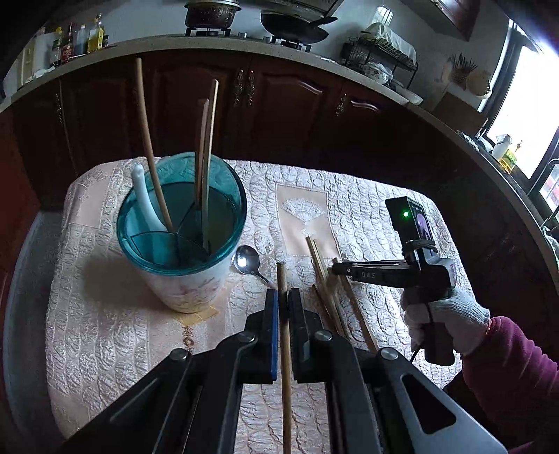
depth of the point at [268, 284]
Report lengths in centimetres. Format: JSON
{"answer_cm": 29}
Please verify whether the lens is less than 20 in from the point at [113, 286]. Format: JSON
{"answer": true}
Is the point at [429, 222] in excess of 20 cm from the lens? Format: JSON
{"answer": true}
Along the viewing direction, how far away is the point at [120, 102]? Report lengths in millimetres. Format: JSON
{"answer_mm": 525}
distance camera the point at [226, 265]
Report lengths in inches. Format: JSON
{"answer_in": 7}
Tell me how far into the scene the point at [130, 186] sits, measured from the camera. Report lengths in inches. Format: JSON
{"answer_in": 11}
